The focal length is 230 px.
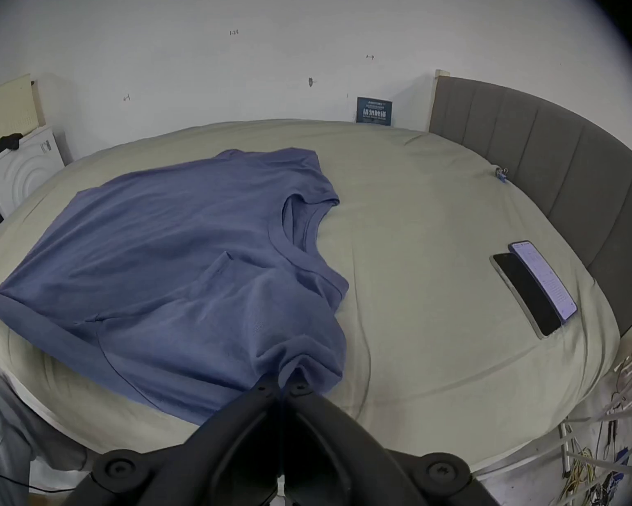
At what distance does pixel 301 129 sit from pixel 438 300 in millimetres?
699

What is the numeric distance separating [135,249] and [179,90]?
110.8 cm

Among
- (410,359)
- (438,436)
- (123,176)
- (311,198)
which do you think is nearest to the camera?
(438,436)

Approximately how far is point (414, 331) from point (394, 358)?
0.036 meters

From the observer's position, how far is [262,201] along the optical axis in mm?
334

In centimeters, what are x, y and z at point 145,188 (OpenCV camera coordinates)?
(-32.8, -13.7, 36.5)

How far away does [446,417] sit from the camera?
0.454 feet

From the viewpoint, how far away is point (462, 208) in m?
0.373

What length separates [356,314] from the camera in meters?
0.209

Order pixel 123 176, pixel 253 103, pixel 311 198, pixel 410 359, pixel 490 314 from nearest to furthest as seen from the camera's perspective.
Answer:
pixel 410 359 → pixel 490 314 → pixel 311 198 → pixel 123 176 → pixel 253 103

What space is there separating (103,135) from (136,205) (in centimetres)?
127.1

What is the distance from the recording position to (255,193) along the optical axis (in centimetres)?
35.1

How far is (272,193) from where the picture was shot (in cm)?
34.9

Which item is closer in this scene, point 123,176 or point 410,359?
point 410,359

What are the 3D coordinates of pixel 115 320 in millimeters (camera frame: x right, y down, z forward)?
(-196, 62, 163)

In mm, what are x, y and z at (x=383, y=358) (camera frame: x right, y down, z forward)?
(59, 86, 178)

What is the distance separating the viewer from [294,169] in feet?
1.331

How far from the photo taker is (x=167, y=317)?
0.569 ft

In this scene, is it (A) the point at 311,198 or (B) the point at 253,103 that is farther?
(B) the point at 253,103

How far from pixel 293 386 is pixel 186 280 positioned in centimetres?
18.3

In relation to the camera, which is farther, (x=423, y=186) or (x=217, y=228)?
(x=423, y=186)

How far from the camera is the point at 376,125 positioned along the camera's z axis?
88.5 cm

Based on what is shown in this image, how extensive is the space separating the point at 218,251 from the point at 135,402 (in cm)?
18.1
